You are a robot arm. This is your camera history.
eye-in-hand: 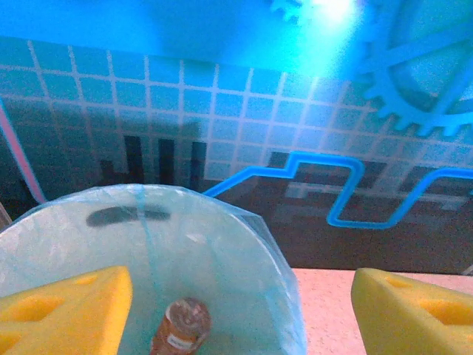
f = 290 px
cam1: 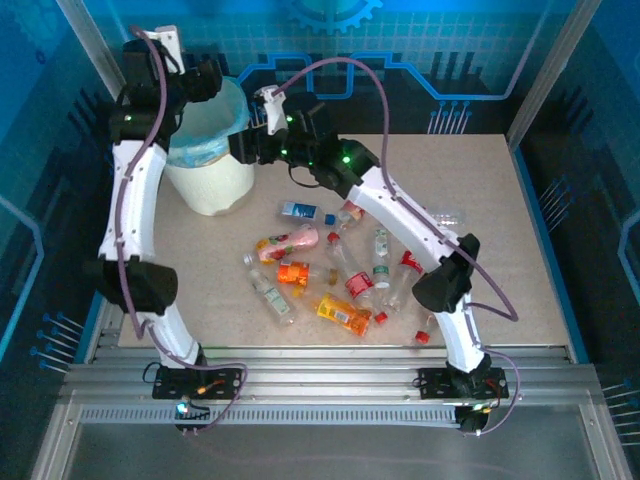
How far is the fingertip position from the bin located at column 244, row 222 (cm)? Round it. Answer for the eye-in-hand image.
19 cm
